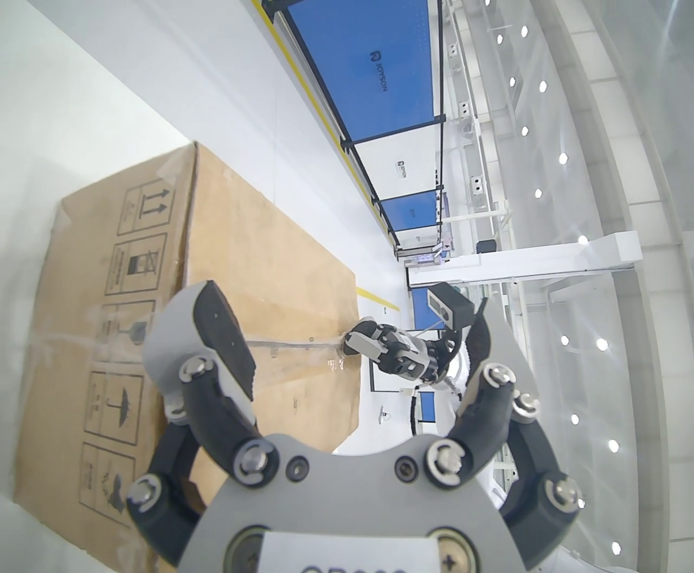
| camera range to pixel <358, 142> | 2.608 m |
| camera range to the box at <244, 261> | 0.174 m |
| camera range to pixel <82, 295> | 0.154 m |
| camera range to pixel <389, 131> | 2.481 m |
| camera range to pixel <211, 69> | 1.086 m |
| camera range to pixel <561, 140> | 4.443 m |
